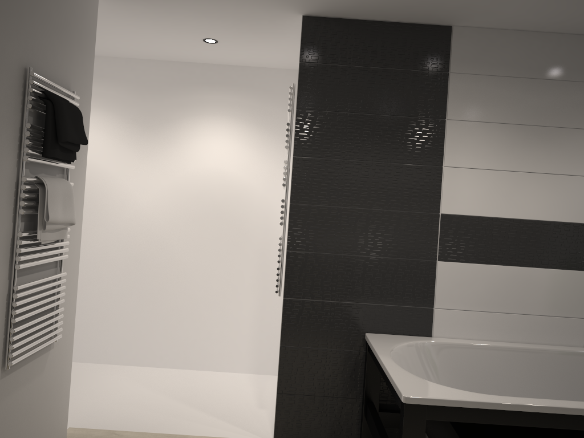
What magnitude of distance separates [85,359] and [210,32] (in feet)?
9.16

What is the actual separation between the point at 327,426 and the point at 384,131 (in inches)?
69.7

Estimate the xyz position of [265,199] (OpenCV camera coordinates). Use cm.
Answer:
(-22, -3, 418)

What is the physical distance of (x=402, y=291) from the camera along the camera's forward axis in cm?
298

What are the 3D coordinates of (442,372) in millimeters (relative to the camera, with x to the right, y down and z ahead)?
(854, 964, 2861)

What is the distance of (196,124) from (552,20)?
2.65m

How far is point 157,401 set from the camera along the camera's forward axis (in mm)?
3469

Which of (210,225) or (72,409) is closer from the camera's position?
(72,409)

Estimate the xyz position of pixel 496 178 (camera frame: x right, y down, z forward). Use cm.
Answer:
(121, -14, 299)

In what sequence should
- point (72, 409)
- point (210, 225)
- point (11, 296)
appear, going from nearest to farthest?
point (11, 296) → point (72, 409) → point (210, 225)

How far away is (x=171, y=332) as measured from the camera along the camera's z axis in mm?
4162

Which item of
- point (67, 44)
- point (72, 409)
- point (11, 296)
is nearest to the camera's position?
point (11, 296)

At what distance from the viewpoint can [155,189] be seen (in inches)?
164

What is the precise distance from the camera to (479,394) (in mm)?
2041

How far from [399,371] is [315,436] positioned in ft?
3.24

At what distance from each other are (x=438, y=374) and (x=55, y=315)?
2.10 metres

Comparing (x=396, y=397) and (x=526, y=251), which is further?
(x=526, y=251)

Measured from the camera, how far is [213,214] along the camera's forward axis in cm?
418

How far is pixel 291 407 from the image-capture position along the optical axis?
2.97 metres

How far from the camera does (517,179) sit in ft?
9.83

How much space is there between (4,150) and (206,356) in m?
2.62

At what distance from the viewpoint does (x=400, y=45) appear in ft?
9.84

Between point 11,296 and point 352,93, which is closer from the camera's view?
point 11,296
